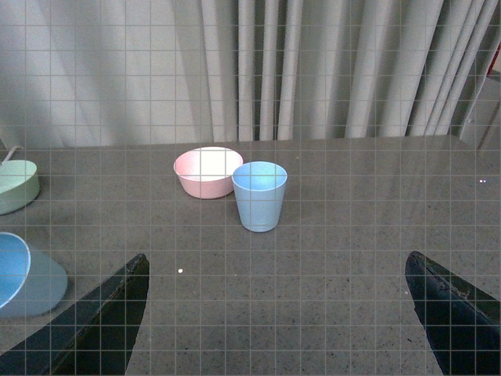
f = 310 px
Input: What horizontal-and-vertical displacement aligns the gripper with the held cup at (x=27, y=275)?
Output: Left 22.4 cm; down 15.0 cm
